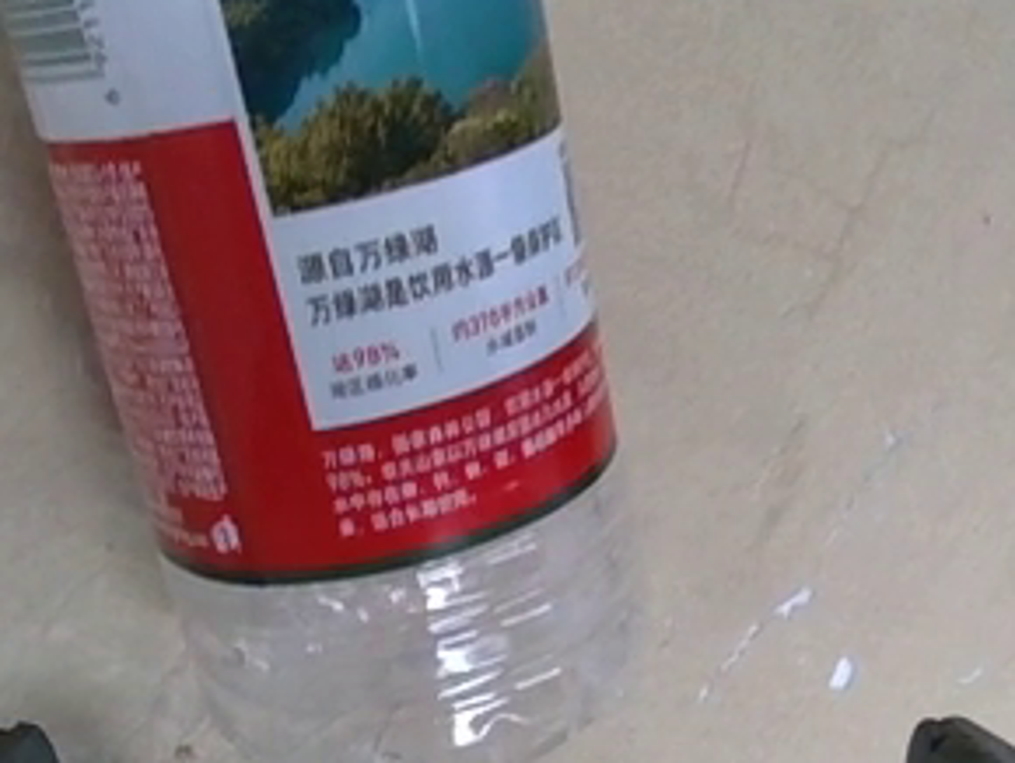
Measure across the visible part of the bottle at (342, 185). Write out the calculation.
True size ≈ 5.8 cm
Endpoints: (67, 235), (566, 145)
Size in pixels = √((566 − 67)² + (235 − 145)²) = 507 px
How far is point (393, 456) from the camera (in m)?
0.171
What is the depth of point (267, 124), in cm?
15.6
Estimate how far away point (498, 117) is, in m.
0.167
